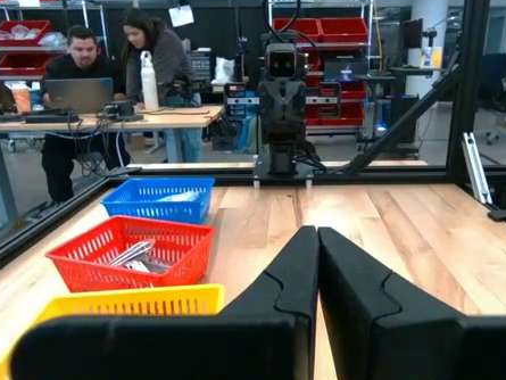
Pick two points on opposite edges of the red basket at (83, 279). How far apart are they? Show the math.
Real span ≈ 17.0 cm
Edges: (48, 257), (210, 246)
Span in pixels = √((210 − 48)² + (257 − 246)²) = 162 px
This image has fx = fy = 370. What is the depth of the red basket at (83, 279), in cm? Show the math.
Depth = focal length × real span ÷ span in pixels = 370 × 17.0 ÷ 162 = 38.8 cm
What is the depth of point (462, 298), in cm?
40.3
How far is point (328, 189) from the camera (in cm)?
74.5
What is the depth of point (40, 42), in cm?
382.3
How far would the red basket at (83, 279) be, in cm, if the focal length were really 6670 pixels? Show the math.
Depth = focal length × real span ÷ span in pixels = 6670 × 17.0 ÷ 162 = 699.9 cm
